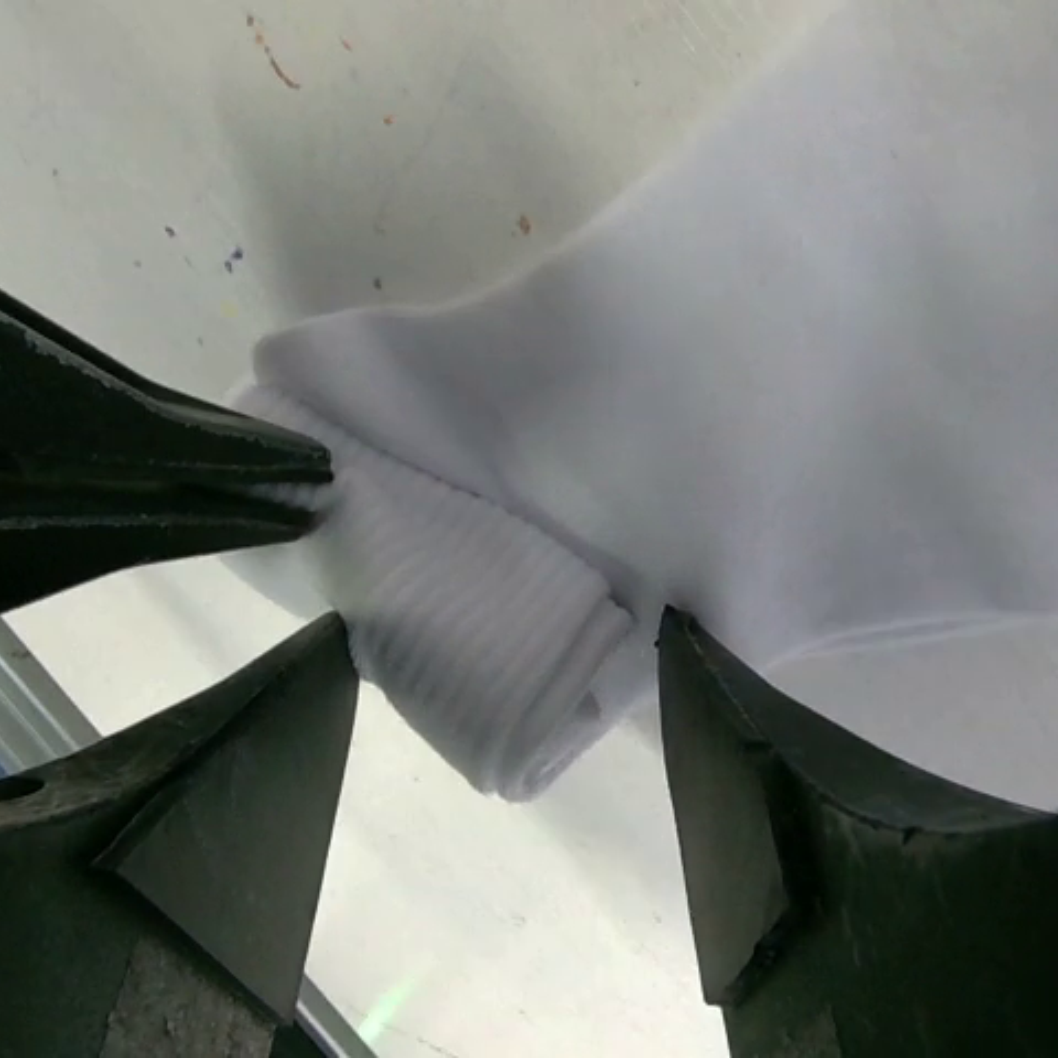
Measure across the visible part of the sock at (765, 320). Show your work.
Real span ≈ 8.2 cm
Edge pixels: (708, 130), (862, 643)
Span in the image = √((862 - 708)² + (643 - 130)²) = 536 px
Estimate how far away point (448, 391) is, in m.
0.149
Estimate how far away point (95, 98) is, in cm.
16.1
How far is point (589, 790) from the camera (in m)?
0.187
